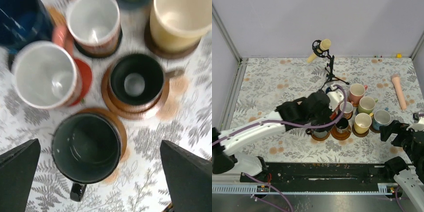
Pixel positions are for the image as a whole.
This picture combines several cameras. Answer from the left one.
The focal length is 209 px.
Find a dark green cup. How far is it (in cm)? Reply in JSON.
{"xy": [87, 147], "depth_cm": 33.9}
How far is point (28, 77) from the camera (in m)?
0.277
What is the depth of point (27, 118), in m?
0.369
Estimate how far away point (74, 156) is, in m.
0.321
